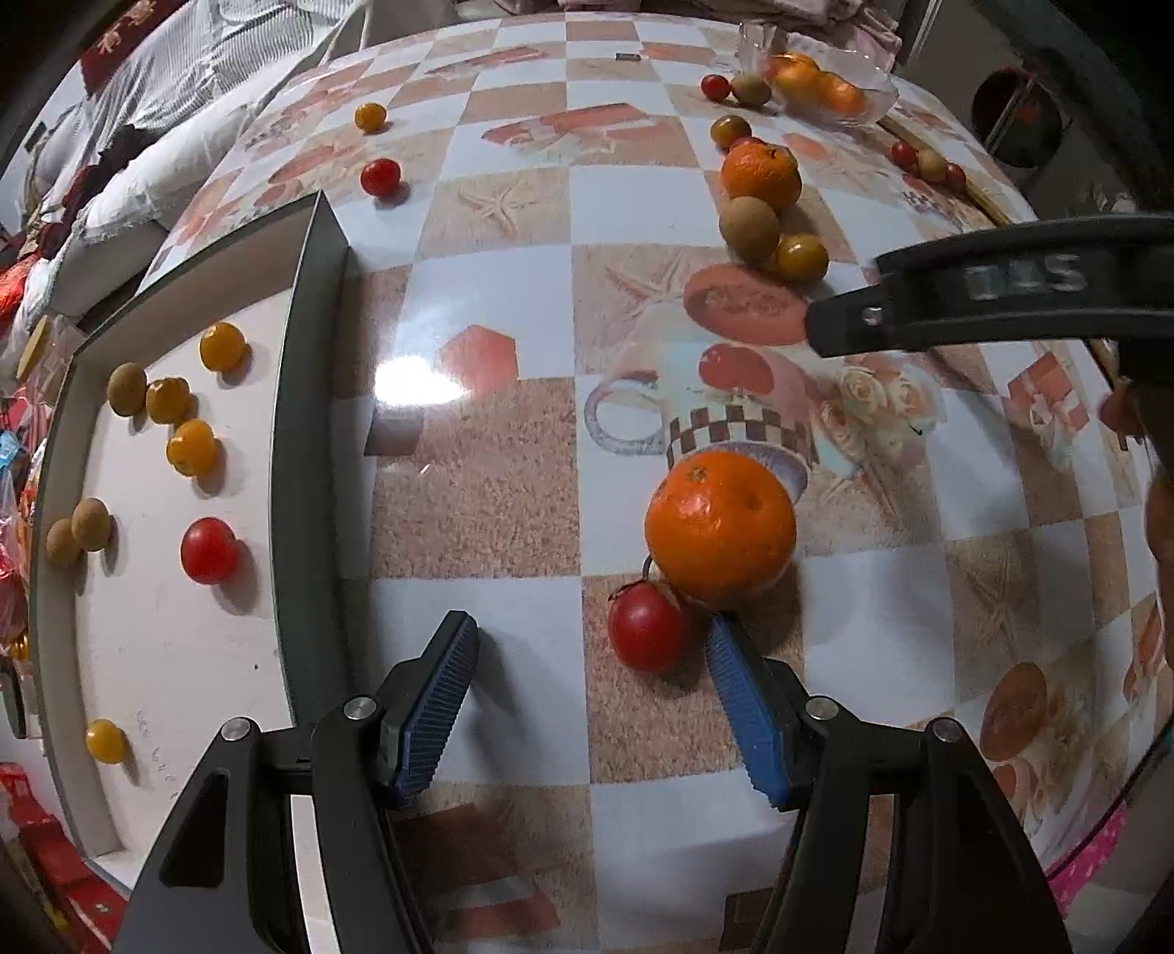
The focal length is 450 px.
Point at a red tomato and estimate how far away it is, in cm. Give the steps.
Pixel: (648, 630)
Opposite edges: (612, 598), (679, 662)
Size in pixels = √((679 − 612)² + (662 − 598)²) = 93 px
Physical size ≈ 2.4 cm
Distance from the camera = focal length × physical size / size in pixels = 450 × 2.4 / 93 = 11.6 cm
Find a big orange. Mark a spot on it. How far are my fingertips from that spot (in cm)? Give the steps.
Where the fingertips would meet: pixel (590, 619), depth ≈ 13.1 cm
Big orange: pixel (721, 527), depth ≈ 9.7 cm
Forward = object depth − fingertip depth = 9.7 − 13.1 = -3.4 cm
Right of the fingertips ≈ 2.9 cm
Down from the fingertips ≈ -2.9 cm
Total distance = √(forward² + right² + down²) = √((-3.4)² + 2.9² + (-2.9)²) = 5.3 cm
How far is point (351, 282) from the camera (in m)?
0.157
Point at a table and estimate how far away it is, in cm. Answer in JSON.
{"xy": [514, 309], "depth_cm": 15.0}
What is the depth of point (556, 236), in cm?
16.1
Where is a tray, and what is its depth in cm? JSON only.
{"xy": [309, 412], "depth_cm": 12.2}
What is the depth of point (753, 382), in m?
0.142
